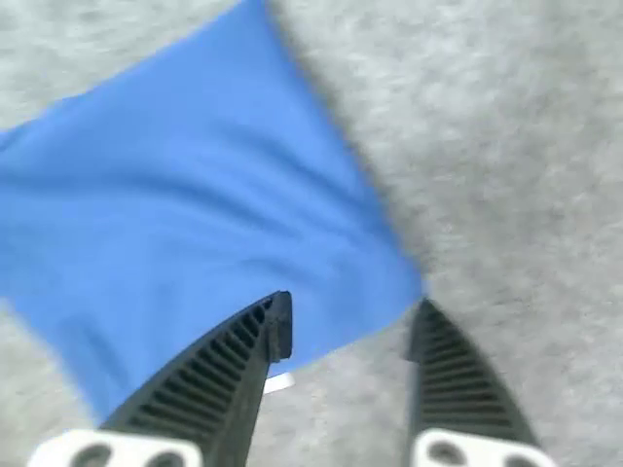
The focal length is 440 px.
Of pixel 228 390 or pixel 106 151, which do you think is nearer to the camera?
pixel 228 390

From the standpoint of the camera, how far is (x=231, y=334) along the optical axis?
0.109m

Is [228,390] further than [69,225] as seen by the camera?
No

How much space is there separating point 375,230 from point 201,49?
114mm

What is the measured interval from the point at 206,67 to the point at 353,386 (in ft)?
0.548

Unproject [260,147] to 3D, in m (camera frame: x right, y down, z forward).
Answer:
(-0.028, -0.040, 0.204)

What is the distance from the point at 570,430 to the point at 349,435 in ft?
0.368

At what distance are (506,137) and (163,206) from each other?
0.534 ft

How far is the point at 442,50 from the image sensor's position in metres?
0.198

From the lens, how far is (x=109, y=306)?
214mm

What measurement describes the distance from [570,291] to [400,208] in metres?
0.091

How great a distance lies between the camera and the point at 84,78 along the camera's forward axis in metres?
0.198

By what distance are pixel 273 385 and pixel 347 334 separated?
4.6 cm

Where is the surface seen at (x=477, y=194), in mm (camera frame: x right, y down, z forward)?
(74, -19, 205)

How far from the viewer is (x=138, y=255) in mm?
210

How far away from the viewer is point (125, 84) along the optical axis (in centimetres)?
19.7

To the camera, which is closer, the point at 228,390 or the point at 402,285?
the point at 228,390

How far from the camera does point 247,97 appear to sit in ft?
0.657

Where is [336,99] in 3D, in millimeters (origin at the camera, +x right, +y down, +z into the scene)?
(7, -62, 203)

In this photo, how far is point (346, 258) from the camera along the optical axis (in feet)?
0.695

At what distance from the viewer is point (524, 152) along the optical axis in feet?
0.668
